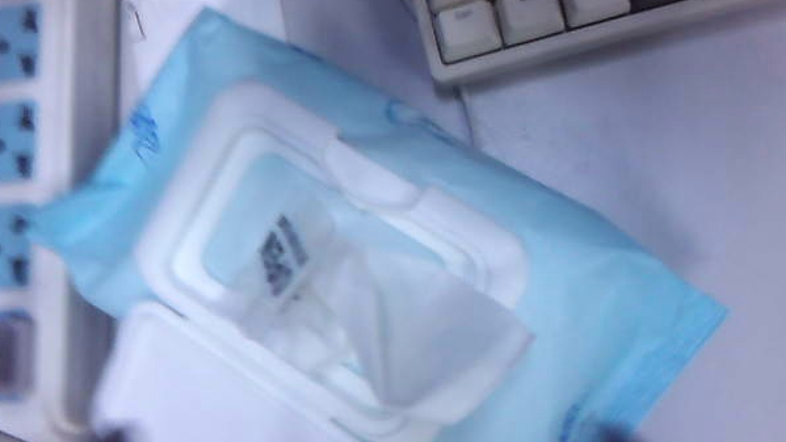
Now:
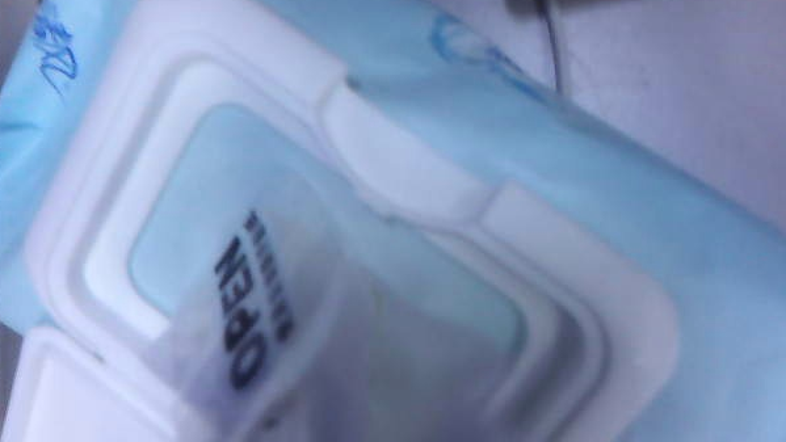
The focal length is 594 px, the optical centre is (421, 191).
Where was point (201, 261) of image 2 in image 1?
[249, 250]
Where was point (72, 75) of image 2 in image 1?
[155, 150]
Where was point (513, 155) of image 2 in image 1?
[433, 171]
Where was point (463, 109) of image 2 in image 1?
[404, 149]
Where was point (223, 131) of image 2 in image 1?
[264, 170]
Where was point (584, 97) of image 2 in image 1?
[489, 147]
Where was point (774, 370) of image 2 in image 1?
[589, 284]
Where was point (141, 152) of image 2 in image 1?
[214, 186]
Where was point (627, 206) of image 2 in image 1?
[499, 197]
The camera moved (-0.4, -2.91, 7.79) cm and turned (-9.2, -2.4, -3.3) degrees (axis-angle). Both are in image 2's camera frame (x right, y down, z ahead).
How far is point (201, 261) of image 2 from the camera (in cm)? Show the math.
Match in image 1: (249, 250)
Lens distortion: small
Corrected for the turn = (249, 250) rotated by (9.2, 2.4, 3.3) degrees = (276, 145)
Parallax in y = 145 - 261 = -116 px
Pixels from centre = 145 - 191 = -46 px
Depth = (focal length × move down - pixels from centre × move ahead) / parallax = (594 × (-2.91) - (-46) × 7.79) / (-116) = (-1728.54 - (-358.34)) / (-116) = -1370.2 / (-116) = 11.8 cm
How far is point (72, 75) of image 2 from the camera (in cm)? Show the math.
Match in image 1: (155, 150)
Lens distortion: small
Corrected for the turn = (155, 150) rotated by (9.2, 2.4, 3.3) degrees = (183, 39)
Parallax in x = 183 - 72 = 111 px
Pixels from centre = 183 - 421 = -238 px
Depth = (focal length × move right - pixels from centre × move ahead) / parallax = (594 × (-0.4) - (-238) × 7.79) / 111 = (-237.6 - (-1854.02)) / 111 = 1616.42 / 111 = 14.6 cm
